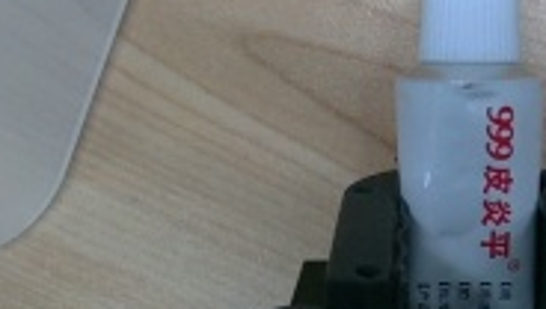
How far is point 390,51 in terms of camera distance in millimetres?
106

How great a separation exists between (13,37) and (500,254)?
9.1 cm

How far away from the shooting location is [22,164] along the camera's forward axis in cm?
12.5

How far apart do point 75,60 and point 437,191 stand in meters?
0.07

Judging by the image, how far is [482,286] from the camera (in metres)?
0.08

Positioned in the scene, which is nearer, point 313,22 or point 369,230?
point 369,230

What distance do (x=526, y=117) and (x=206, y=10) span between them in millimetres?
61

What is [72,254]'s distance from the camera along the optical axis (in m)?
0.12

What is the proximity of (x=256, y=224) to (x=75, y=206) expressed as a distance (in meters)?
0.03

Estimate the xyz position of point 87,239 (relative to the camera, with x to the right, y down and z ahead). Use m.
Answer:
(-0.032, 0.015, 0.124)

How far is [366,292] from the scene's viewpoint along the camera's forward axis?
6.8 cm

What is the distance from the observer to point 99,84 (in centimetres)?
12.0

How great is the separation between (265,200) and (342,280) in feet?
0.16

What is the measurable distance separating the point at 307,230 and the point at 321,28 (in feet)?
0.11

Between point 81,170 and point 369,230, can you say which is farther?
point 81,170

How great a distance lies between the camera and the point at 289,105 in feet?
0.37

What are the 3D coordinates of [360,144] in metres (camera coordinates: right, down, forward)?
(0.015, -0.002, 0.109)

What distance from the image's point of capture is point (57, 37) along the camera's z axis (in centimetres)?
12.1

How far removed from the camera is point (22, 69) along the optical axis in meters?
0.12

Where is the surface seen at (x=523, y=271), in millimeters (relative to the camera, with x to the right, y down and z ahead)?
(31, 15, 76)
